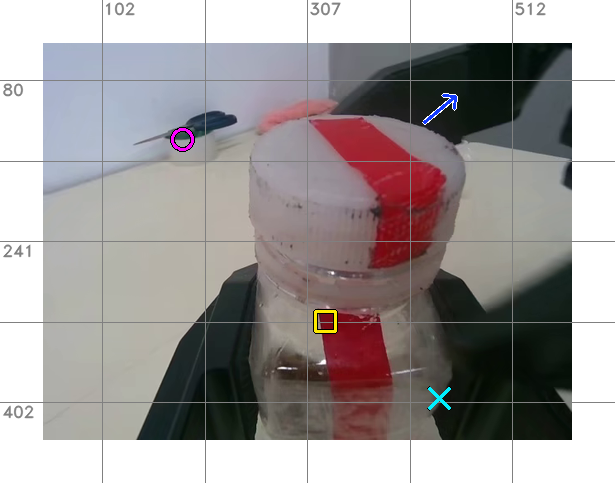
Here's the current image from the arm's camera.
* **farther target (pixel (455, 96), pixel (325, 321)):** pixel (455, 96)
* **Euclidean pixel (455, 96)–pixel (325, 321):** 7.3 cm
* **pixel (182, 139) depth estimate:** 51.9 cm
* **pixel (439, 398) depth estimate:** 6.6 cm
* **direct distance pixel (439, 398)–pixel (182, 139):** 54.5 cm
